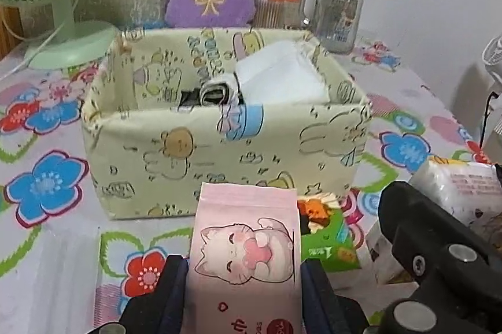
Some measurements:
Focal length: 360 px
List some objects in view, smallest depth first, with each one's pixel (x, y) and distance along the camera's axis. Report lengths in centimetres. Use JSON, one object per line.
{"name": "cartoon fabric storage box", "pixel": [149, 155], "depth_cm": 22.4}
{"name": "green snack package", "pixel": [326, 238], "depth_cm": 23.8}

